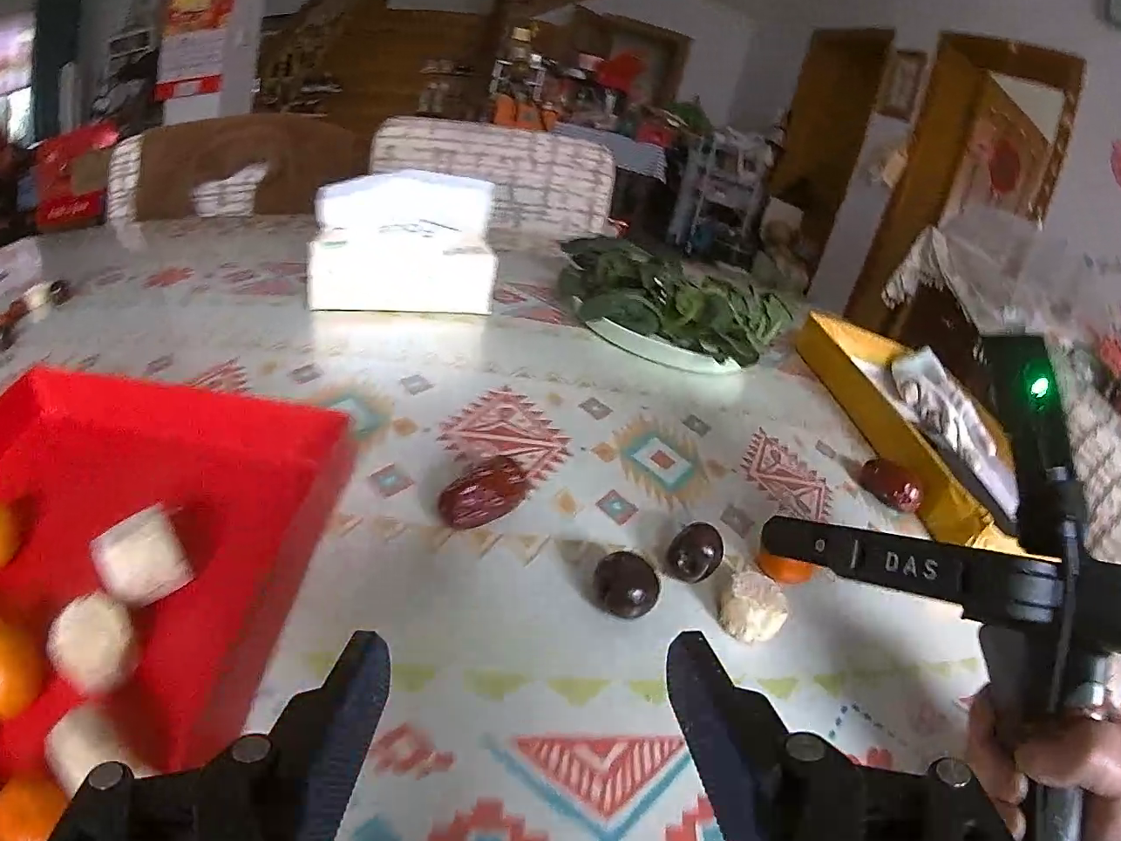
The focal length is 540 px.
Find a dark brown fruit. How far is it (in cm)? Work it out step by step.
Location: (626, 583)
Edge pixels: (626, 551), (626, 618)
Apparent span = 618 - 551 = 67 px
Actual span: about 2.7 cm
Distance from the camera = focal length * actual span / apparent span = 540 * 2.7 / 67 = 21.8 cm
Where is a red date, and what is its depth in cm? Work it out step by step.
Location: (490, 488)
Edge pixels: (444, 520), (520, 469)
Apparent span = sqrt((520 - 444)^2 + (520 - 469)^2) = 92 px
Actual span: about 4.1 cm
Distance from the camera = focal length * actual span / apparent span = 540 * 4.1 / 92 = 24.1 cm
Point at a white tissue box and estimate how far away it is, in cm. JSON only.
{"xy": [423, 268], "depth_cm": 36.0}
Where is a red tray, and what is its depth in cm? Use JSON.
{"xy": [248, 476], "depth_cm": 23.0}
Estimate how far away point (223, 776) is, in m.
0.065
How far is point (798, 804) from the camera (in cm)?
6.0
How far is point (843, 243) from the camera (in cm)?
237.9
